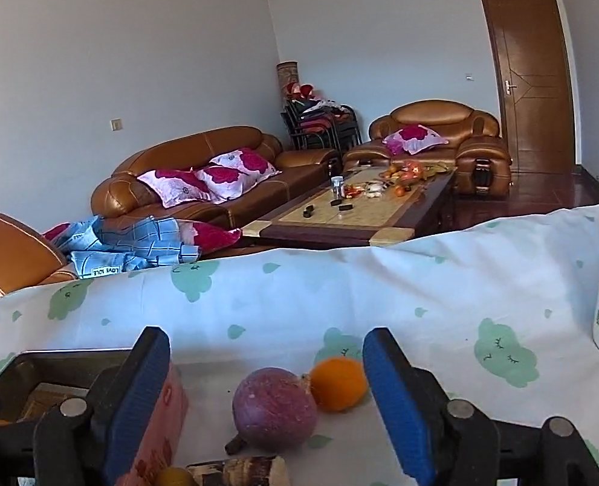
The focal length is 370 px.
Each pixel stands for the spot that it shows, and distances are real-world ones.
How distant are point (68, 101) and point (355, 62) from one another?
3.14 metres

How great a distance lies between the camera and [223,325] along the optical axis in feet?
0.94

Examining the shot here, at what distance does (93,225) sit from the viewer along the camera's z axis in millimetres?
1235

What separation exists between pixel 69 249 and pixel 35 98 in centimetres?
158.0

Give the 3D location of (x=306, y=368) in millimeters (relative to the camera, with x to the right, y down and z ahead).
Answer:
(6, 92, 263)

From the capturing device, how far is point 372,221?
151.9 centimetres

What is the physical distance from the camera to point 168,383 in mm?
219

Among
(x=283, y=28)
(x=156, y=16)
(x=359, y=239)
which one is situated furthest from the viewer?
(x=283, y=28)

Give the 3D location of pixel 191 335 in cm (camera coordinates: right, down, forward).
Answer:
(-8.6, 7.5, 28.4)

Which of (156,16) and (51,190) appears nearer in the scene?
(51,190)

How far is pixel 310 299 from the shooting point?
0.29 m

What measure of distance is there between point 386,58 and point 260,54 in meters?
1.49

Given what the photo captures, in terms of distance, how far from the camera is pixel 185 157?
2.81 m

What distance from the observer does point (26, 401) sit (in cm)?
23.4

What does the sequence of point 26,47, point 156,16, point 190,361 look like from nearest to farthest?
point 190,361 → point 26,47 → point 156,16

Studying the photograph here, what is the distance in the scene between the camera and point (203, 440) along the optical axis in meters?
0.21

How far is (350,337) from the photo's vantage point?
27.4cm

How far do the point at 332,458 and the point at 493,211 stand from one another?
9.940ft

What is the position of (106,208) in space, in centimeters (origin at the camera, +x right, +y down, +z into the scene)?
(-131.7, -23.6, 230.1)

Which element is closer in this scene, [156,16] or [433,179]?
[433,179]

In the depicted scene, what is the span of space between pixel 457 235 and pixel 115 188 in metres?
2.48

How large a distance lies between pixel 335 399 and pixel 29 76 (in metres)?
2.77
